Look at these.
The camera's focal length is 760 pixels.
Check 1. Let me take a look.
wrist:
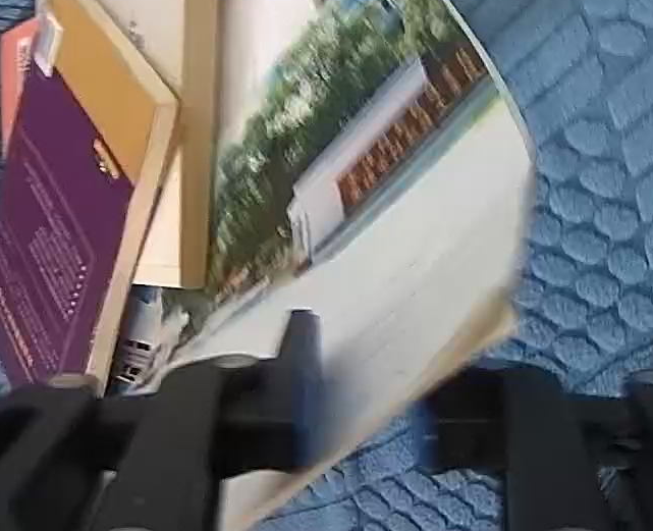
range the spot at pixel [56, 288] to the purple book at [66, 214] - 3.7 centimetres.
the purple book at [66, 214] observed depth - 32.4 centimetres.
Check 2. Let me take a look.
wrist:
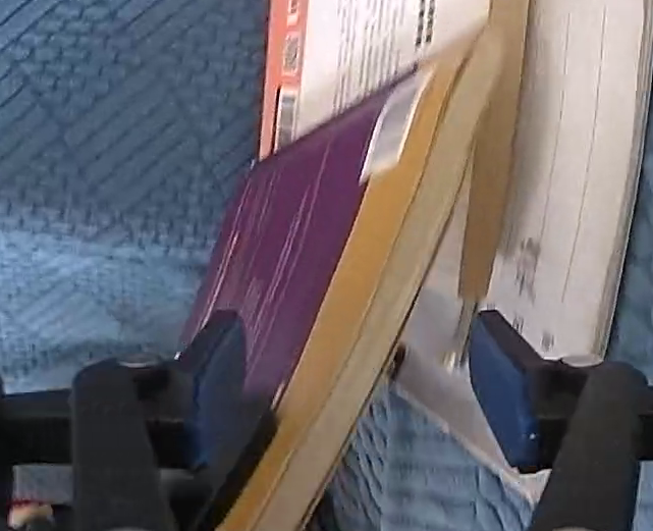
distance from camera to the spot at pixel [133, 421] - 8.4 centimetres.
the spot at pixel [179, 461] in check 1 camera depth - 7.5 centimetres.
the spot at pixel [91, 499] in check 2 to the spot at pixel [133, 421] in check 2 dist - 1.6 centimetres.
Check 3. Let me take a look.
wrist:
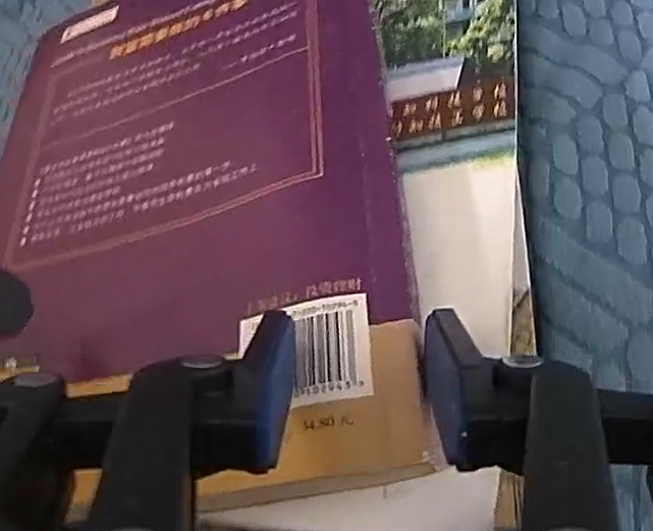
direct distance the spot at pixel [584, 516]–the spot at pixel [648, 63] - 20.8 centimetres.
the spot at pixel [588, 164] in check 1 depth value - 19.0 centimetres.
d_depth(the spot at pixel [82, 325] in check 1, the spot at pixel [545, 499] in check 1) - 25.3 centimetres.
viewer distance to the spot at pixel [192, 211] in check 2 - 39.8 centimetres.
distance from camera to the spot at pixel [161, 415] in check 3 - 8.6 centimetres.
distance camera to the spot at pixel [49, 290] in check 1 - 34.3 centimetres.
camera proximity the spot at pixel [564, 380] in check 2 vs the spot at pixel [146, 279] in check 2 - The spot at pixel [564, 380] in check 2.
